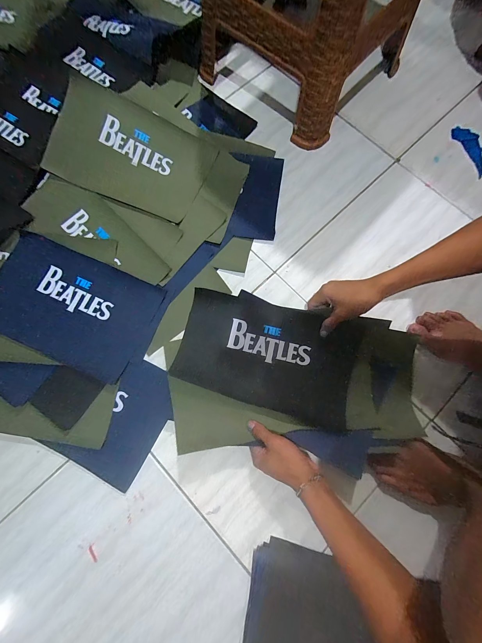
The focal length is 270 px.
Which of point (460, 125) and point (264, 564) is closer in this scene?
point (264, 564)

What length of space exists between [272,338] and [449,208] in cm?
49.4

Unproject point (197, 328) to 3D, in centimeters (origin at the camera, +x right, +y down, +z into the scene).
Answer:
(-8.1, 1.3, 49.6)

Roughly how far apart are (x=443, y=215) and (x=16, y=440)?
3.124ft

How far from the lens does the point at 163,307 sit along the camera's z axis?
52.1 cm

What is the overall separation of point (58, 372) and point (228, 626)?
1.656 ft

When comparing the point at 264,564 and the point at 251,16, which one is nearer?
the point at 264,564

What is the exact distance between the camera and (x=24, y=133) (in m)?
0.613

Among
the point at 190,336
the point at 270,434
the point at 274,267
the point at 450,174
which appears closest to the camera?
the point at 270,434

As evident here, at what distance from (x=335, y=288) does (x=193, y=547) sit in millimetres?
489

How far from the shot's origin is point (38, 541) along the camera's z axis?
1.404 ft

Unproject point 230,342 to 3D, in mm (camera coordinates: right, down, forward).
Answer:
(-20, 40, 504)

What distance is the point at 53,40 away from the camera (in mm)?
694

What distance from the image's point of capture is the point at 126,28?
2.081ft

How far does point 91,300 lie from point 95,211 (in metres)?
0.200

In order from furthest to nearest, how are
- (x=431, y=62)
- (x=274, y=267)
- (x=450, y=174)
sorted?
(x=431, y=62), (x=450, y=174), (x=274, y=267)

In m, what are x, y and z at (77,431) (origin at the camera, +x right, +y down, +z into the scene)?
(-0.284, 0.192, 0.461)

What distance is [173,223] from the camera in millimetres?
561

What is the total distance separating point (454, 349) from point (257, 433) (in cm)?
38.7

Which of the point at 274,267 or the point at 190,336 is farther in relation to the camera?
the point at 274,267

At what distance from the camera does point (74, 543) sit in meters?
0.432

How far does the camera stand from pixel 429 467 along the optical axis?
1.386 feet

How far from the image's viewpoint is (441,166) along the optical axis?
2.033 ft
